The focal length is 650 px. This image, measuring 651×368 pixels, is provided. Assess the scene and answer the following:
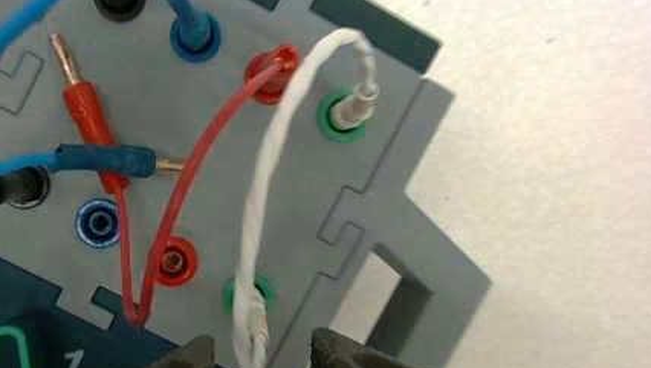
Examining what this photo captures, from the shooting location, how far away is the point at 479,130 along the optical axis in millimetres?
284

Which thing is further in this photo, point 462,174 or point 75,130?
point 462,174

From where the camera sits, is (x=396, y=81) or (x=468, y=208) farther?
(x=468, y=208)

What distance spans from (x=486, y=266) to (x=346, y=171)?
0.413ft

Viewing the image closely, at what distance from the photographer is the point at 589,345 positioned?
0.979 feet

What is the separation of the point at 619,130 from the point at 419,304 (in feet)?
0.493

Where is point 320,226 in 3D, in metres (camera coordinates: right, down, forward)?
(-0.002, 0.012, 0.184)

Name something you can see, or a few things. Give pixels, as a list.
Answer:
- white wire (268, 165)

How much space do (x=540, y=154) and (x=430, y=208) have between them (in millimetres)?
51

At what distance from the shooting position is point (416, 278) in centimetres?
19.2

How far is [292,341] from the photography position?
183 mm

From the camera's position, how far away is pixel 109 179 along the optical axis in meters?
0.161

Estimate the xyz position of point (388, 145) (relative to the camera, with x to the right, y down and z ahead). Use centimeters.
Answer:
(1.7, -1.0, 18.7)

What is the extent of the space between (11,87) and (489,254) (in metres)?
0.203

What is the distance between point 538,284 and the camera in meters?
0.292

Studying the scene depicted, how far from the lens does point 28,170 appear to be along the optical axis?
6.36 inches

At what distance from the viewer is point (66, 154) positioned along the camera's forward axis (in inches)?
5.62
